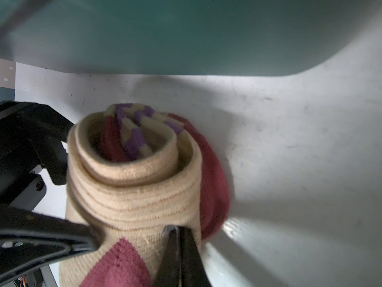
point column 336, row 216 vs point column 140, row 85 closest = point column 336, row 216
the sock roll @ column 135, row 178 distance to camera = 2.8 inches
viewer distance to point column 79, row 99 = 7.4 inches
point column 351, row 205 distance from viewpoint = 2.6 inches
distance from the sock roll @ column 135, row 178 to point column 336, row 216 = 3.3 inches
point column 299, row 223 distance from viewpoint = 2.9 inches
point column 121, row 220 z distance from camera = 3.0 inches
